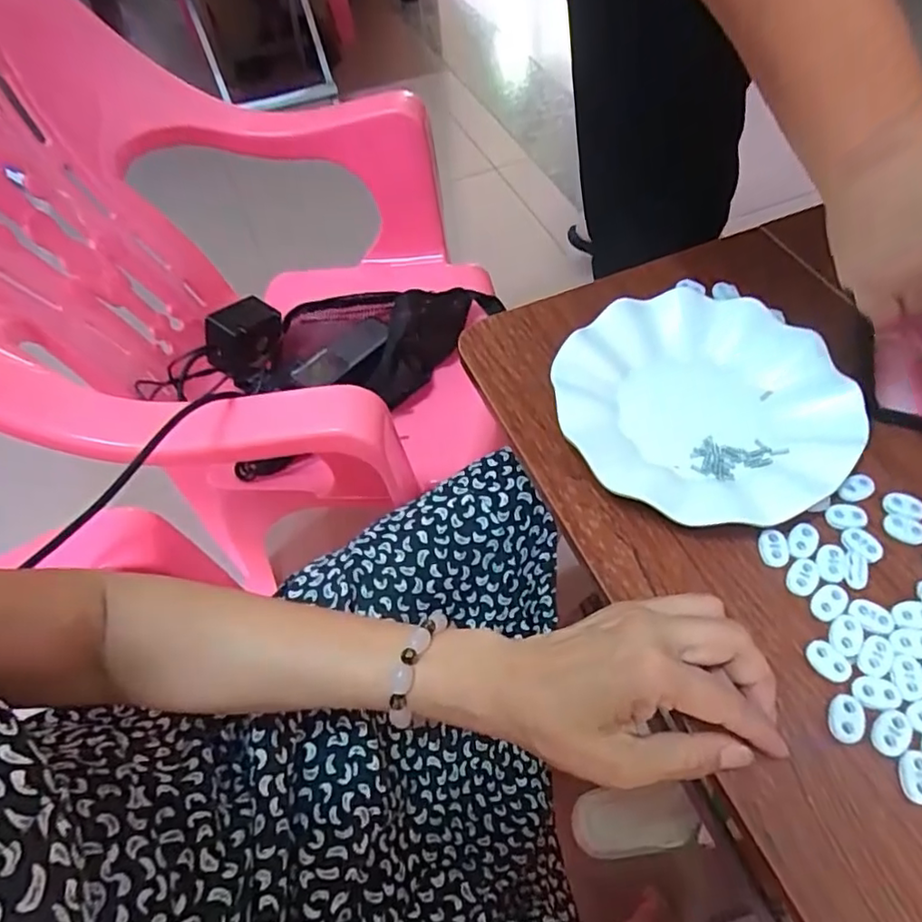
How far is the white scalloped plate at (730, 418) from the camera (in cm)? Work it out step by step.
Endpoints: (556, 408), (866, 408)
True size ≈ 20.3 cm
Size in pixels = 866 - 556 = 310 px
Focal length ≈ 600 px
Depth = focal length × true size / size in pixels = 600 × 20.3 / 310 = 39.3 cm
